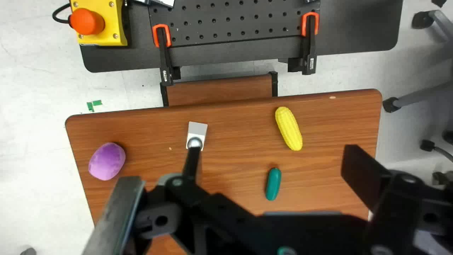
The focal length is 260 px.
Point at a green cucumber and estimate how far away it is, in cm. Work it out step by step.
Position in the image: (273, 184)
Opposite edges: (270, 200), (276, 167)
Size in pixels = sqrt((276 - 270)^2 + (200 - 167)^2) = 34 px
True size: about 7.1 cm
Depth = focal length * true size / size in pixels = 260 * 7.1 / 34 = 54.3 cm
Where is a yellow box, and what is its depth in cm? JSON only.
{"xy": [111, 26], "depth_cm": 42.5}
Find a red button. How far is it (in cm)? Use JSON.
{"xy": [87, 21], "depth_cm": 39.4}
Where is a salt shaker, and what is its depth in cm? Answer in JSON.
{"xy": [196, 132], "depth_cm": 45.0}
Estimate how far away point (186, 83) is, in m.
1.055
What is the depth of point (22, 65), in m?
1.147
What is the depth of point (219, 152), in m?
0.514
